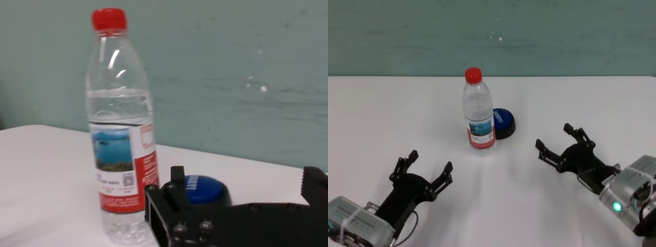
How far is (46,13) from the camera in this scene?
81.4 centimetres

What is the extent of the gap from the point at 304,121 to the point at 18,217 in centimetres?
41.6

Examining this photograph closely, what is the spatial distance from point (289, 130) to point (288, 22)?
160 millimetres

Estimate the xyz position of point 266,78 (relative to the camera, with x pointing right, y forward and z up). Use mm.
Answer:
(155, 494, 78)

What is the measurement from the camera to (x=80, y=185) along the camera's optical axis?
0.47 m

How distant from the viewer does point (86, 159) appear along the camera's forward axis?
593mm

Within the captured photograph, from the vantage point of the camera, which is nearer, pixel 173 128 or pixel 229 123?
pixel 229 123

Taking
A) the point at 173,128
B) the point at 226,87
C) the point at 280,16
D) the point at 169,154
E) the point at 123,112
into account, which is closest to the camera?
the point at 123,112

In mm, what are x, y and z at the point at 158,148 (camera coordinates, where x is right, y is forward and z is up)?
(-20, 636, -42)

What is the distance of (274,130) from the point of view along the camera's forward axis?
0.50 m

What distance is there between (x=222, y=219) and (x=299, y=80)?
405 mm

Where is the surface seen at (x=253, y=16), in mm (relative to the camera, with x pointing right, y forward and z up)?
(132, 485, 172)

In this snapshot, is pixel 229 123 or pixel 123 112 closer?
pixel 123 112

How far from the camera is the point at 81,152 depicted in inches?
25.13

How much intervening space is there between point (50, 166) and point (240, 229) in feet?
1.70

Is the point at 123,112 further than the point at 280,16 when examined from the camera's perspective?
No

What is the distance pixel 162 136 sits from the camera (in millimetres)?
656

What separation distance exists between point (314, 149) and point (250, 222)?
16.05 inches

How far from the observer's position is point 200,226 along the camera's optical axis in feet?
0.36

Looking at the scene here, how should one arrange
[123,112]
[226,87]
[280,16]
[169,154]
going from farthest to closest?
[169,154]
[226,87]
[280,16]
[123,112]

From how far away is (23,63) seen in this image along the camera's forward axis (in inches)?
36.99

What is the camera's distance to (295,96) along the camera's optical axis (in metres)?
0.47

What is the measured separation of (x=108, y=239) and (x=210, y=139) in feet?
1.01
